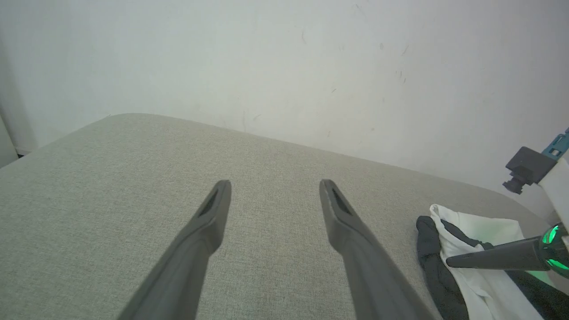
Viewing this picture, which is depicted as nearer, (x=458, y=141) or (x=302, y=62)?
(x=302, y=62)

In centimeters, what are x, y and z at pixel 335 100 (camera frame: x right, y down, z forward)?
(14.9, -15.8, 62.6)

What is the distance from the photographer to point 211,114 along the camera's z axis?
66.2cm

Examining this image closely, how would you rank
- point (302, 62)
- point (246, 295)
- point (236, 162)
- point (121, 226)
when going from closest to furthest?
point (246, 295)
point (121, 226)
point (236, 162)
point (302, 62)

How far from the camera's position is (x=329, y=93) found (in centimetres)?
61.7

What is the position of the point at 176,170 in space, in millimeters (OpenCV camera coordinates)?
(-154, 22, 317)

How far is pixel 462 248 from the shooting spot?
0.244 m

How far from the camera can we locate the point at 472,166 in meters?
0.712

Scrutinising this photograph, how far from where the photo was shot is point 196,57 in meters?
0.587

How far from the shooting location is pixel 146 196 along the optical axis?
26.4cm

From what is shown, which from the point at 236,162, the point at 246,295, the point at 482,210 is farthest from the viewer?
the point at 482,210

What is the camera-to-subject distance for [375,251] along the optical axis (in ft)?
0.217

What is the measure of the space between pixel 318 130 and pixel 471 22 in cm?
46.9

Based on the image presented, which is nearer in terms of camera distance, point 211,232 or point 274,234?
point 211,232

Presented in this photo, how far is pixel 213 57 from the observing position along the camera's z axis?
0.586 metres

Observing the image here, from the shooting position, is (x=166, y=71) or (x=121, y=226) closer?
(x=121, y=226)

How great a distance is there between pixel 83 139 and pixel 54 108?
527 millimetres

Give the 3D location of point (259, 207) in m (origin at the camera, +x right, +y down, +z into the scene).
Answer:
(-0.031, 0.068, 0.284)

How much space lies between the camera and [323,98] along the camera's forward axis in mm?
625

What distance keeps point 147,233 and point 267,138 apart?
1.046 feet

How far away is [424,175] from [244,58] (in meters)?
0.544

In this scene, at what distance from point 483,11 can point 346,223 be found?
739 millimetres

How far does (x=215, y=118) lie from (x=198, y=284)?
646 mm
